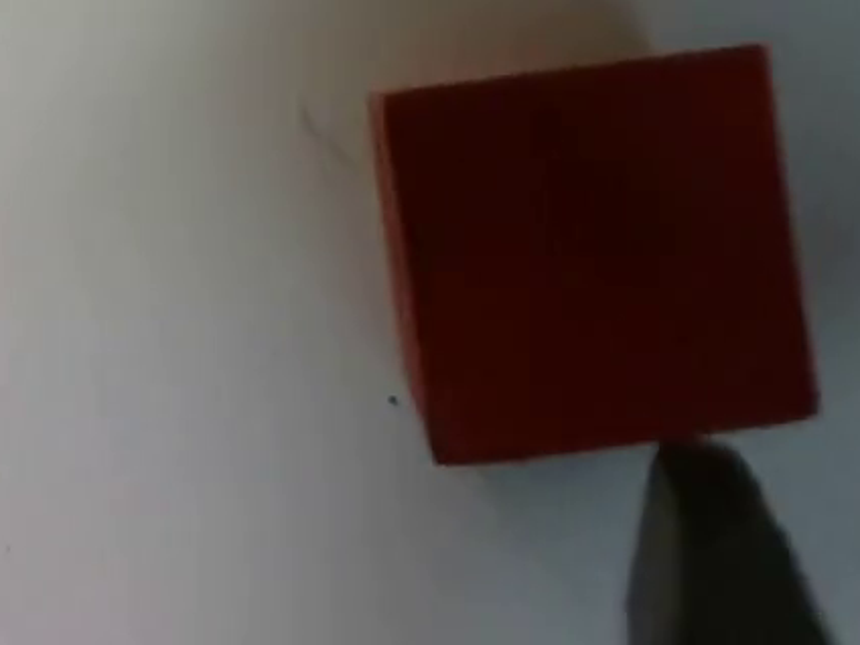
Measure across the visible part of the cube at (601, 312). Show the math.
True size ≈ 4.5 cm
Opposite edges: (567, 69), (620, 444)
Size in pixels = √((620 - 567)² + (444 - 69)²) = 379 px
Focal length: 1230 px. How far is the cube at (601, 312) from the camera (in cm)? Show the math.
Depth = focal length × true size / size in pixels = 1230 × 4.5 / 379 = 14.6 cm
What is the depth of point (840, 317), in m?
0.20
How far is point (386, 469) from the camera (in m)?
0.19
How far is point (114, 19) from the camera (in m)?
0.19
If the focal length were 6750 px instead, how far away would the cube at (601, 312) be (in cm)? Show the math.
Depth = focal length × true size / size in pixels = 6750 × 4.5 / 379 = 80.1 cm
